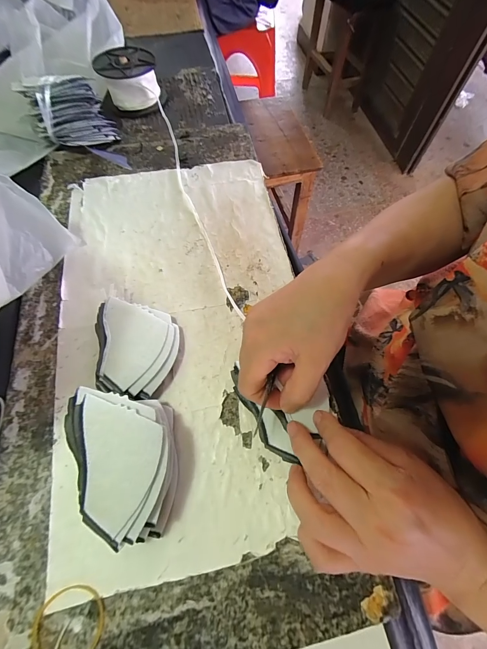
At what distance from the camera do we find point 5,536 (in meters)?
0.251

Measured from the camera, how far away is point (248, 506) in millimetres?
255

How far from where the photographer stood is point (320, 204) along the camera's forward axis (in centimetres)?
138.9

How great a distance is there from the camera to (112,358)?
28.1 centimetres

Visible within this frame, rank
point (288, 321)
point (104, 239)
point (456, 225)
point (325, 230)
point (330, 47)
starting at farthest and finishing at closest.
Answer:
point (330, 47) → point (325, 230) → point (104, 239) → point (456, 225) → point (288, 321)

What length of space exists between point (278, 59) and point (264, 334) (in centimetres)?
259.8

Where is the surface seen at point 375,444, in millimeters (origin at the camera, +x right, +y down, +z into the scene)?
(104, 93, 240)

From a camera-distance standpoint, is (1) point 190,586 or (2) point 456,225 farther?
(2) point 456,225

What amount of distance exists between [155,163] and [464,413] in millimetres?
465

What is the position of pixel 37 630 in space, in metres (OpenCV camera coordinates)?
(-0.141, 0.209, 0.229)

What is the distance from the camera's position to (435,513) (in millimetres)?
196

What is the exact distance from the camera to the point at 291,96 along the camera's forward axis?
1.779 meters

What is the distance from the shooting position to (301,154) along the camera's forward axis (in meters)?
0.803

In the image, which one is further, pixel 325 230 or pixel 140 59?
pixel 325 230

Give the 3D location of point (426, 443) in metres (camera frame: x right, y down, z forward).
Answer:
(0.174, 0.111, 0.288)

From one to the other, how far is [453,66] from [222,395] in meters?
1.504

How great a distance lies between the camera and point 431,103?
3.841ft

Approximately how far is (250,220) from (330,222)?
1.100m

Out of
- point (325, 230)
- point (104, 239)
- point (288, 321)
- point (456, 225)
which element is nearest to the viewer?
point (288, 321)

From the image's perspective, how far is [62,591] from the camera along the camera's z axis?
237mm

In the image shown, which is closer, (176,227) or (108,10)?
(176,227)

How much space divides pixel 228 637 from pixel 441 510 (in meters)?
0.171

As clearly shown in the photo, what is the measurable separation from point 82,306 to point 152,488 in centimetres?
20.3
